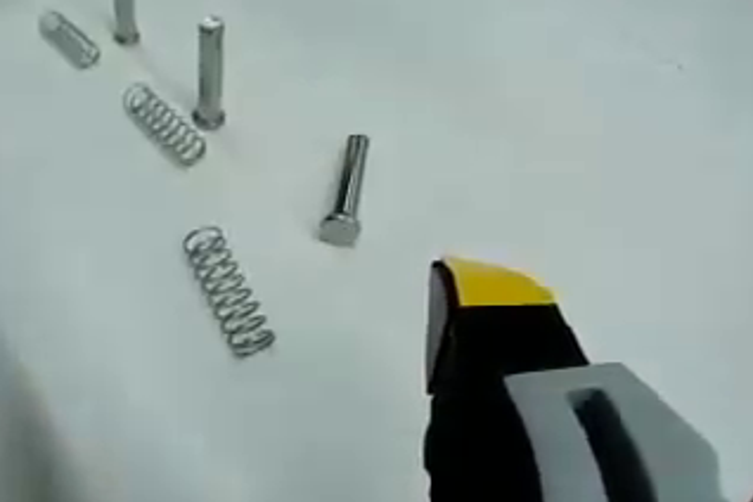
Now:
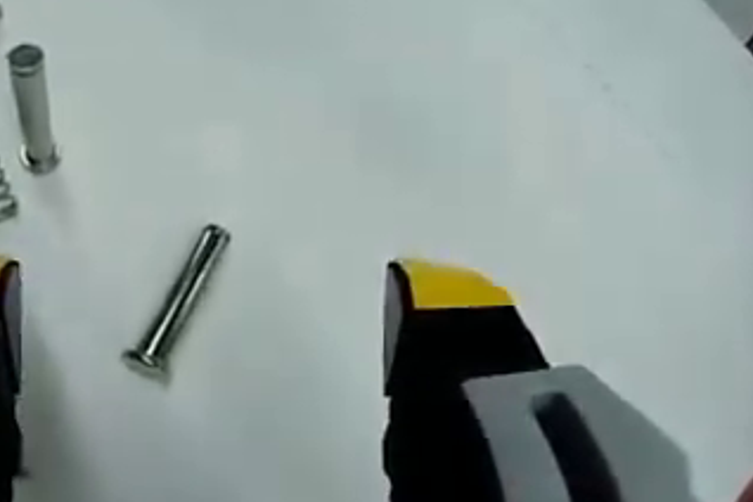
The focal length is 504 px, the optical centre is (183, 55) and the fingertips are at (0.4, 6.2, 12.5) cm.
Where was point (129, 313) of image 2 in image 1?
[312, 201]
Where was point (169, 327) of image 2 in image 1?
[351, 197]
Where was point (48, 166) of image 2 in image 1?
[216, 124]
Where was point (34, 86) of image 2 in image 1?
[213, 55]
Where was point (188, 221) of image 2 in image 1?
[335, 138]
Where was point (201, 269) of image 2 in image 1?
[356, 162]
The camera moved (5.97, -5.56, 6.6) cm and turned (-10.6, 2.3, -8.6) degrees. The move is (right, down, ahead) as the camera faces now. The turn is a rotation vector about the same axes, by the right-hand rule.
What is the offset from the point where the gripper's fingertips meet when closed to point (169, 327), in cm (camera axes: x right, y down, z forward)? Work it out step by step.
In image 1: (351, 197)
Lens distortion: too large to triangulate
Estimated depth ≈ 14.5 cm
Right of the camera ≈ -0.5 cm
Down from the camera ≈ 8.8 cm
From the fingertips = (right, down, depth) - fingertips = (-0.5, 8.8, 14.5) - (0.4, 6.2, 12.5) = (-0.9, 2.6, 2.0) cm
Would closing now pinch that exact spot? no
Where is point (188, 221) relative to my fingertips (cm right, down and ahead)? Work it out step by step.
In image 1: (335, 138)
Lens distortion: small
With the camera's turn undone = (335, 138) rotated by (10.6, -2.3, 8.6) degrees = (304, 64)
Parallax in y = 64 - 221 = -157 px
Pixels from centre = 64 - 55 = 9 px
Depth = (focal length * move down - pixels from centre * move ahead) / parallax = (504 * (-5.56) - 9 * 6.6) / (-157) = (-2802.24 - 59.4) / (-157) = -2861.64 / (-157) = 18.2 cm
Right of the camera ≈ 0.2 cm
Down from the camera ≈ 6.3 cm
From the fingertips = (right, down, depth) - fingertips = (0.2, 6.3, 18.2) - (0.4, 6.2, 12.5) = (-0.2, 0.1, 5.7) cm
Would closing now pinch that exact spot? no
